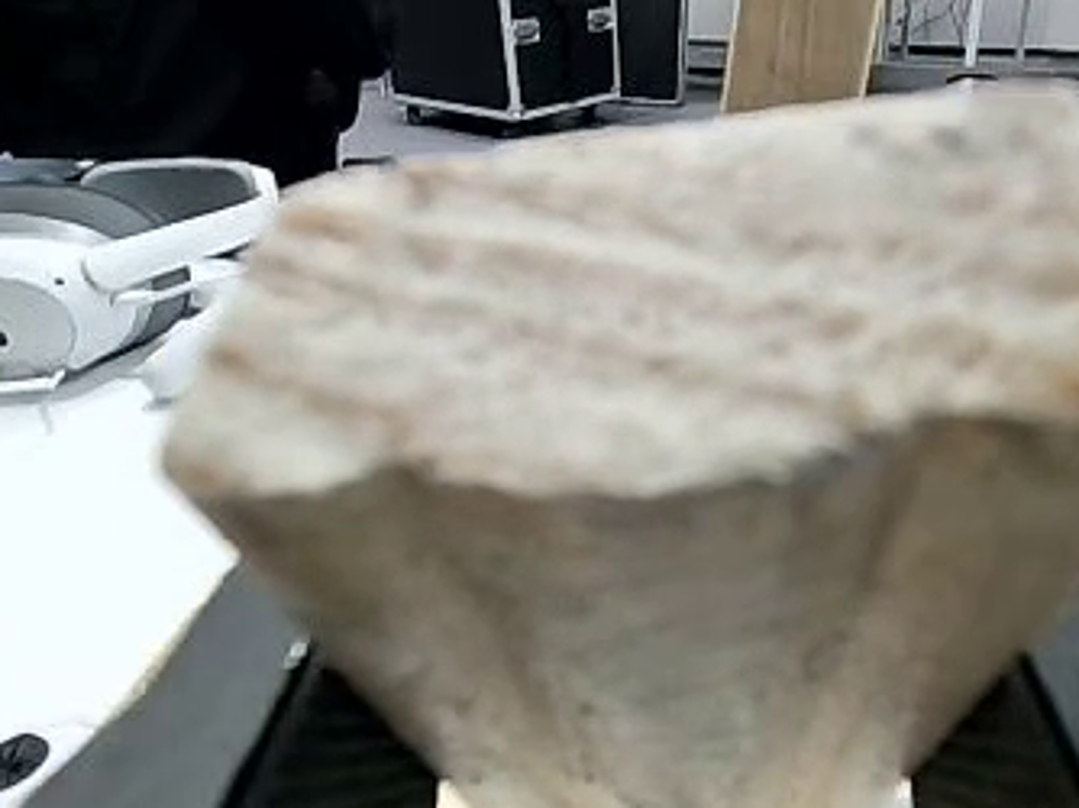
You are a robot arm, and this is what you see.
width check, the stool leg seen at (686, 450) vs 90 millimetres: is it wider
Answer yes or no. no
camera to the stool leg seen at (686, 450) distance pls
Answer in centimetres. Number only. 4.5
